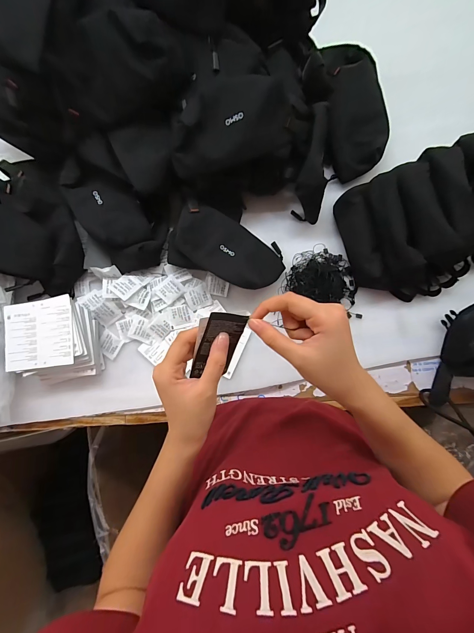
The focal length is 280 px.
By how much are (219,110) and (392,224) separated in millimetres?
298

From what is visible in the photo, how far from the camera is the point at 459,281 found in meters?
0.468

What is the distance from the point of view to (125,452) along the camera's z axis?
0.649 meters

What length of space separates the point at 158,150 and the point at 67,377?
0.390 meters

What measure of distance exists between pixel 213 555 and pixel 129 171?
0.469 meters

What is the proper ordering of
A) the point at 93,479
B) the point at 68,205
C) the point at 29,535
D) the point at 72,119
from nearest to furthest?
the point at 72,119 < the point at 68,205 < the point at 93,479 < the point at 29,535

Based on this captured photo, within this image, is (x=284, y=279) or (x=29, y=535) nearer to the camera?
(x=284, y=279)

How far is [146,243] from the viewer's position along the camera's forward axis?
0.445 m

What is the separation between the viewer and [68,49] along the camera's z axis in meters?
0.351

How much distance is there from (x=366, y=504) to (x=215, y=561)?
0.404 feet

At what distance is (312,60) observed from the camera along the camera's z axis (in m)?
0.393

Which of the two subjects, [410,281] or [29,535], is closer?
[410,281]

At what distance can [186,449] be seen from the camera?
280 mm

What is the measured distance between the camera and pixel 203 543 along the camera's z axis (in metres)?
0.210

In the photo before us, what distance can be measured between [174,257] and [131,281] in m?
0.088

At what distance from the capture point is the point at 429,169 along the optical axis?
41.4 cm

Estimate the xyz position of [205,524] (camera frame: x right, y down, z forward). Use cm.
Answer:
(-2.6, 16.9, 22.5)

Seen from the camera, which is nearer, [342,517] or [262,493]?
[342,517]

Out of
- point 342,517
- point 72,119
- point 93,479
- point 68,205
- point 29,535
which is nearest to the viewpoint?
point 342,517

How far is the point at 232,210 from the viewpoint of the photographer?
0.464 meters

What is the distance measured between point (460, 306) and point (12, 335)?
0.712m

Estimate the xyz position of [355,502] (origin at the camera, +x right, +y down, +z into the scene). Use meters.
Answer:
(0.096, 0.150, 0.224)

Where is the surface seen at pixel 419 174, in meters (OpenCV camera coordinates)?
(0.275, -0.213, 0.417)
